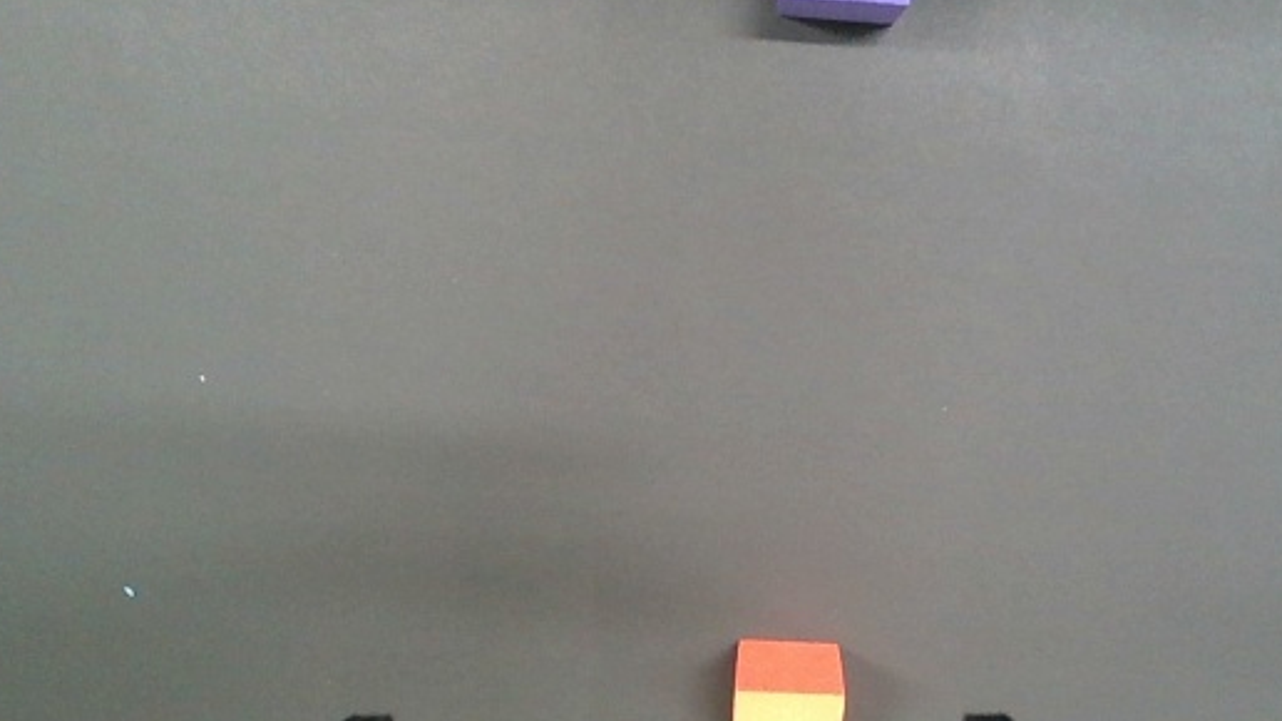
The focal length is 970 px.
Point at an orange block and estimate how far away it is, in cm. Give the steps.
Location: (786, 679)
Endpoints: (733, 715), (842, 719)
Apparent size = sqrt((842 - 733)**2 + (719 - 715)**2) = 109 px
True size ~ 5.9 cm
Depth = focal length * true size / apparent size = 970 * 5.9 / 109 = 52.5 cm
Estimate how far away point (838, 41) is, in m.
0.496
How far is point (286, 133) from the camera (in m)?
0.523
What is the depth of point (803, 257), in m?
0.523
